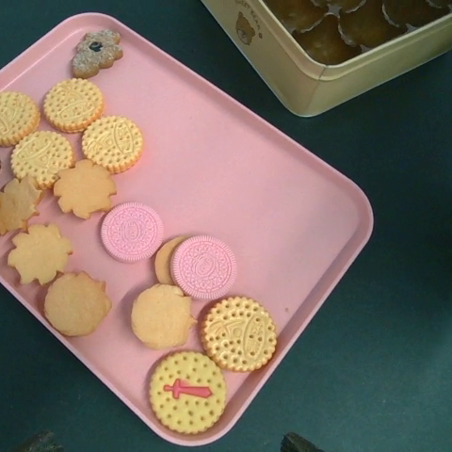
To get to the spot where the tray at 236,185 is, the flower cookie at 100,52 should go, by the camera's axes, 10.9 centimeters to the right, 11.6 centimeters down and 3.3 centimeters back.
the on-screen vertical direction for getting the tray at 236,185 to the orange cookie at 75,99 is up
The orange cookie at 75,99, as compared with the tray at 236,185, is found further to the left in the image.
